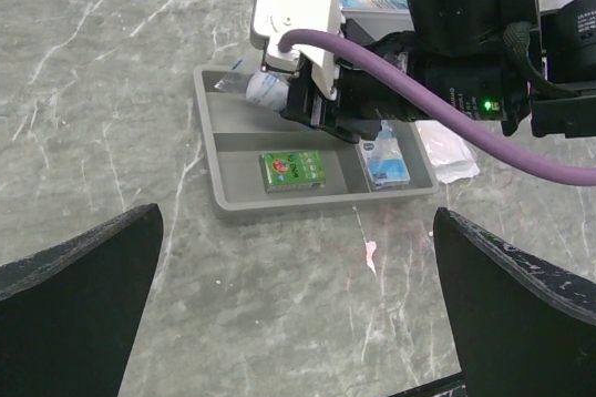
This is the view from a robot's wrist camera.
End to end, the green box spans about 59 millimetres.
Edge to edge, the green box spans 36 millimetres.
